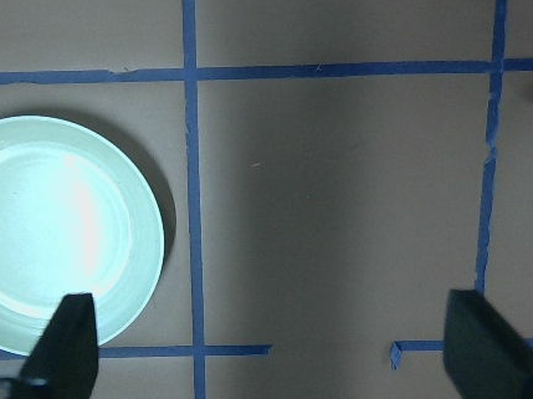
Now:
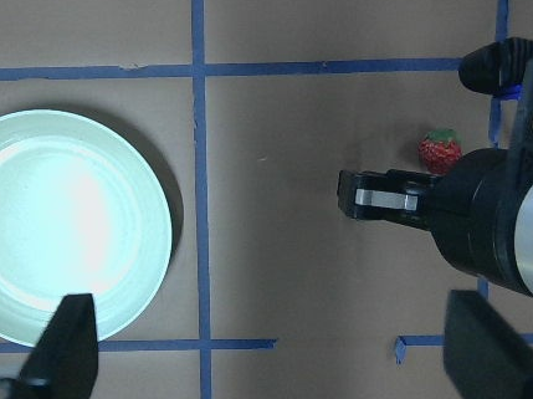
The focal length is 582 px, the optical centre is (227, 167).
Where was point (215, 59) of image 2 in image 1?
[207, 62]
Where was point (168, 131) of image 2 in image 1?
[159, 136]
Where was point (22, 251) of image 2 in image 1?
[13, 258]
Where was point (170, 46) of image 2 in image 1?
[161, 49]
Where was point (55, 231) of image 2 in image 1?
[45, 238]
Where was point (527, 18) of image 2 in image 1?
[525, 19]
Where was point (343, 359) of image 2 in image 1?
[338, 365]
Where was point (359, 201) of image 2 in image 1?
moved
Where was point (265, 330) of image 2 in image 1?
[259, 336]
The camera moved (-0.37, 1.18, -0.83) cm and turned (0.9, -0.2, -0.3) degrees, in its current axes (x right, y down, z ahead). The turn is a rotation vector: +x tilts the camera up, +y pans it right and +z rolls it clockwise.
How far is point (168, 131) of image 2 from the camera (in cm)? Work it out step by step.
Match in image 1: (159, 136)
Lens distortion: small
Corrected for the turn = (159, 136) rotated by (-0.9, 0.2, 0.3) degrees = (161, 145)
Disparity in y = 145 − 131 = 14 px
Pixels from centre = 145 − 167 = -22 px
Depth = (focal length × move down − pixels from centre × move ahead) / disparity = (582 × 1.18 − (-22) × (-0.83)) / 14 = (686.76 − 18.26) / 14 = 668.5 / 14 = 47.8 cm
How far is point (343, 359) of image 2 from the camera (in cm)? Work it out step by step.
Match in image 1: (338, 365)
Lens distortion: small
Corrected for the turn = (338, 365) rotated by (-0.9, 0.2, 0.3) degrees = (340, 376)
Disparity in y = 376 − 359 = 17 px
Pixels from centre = 376 − 167 = 209 px
Depth = (focal length × move down − pixels from centre × move ahead) / disparity = (582 × 1.18 − 209 × (-0.83)) / 17 = (686.76 − (-173.47)) / 17 = 860.23 / 17 = 50.6 cm
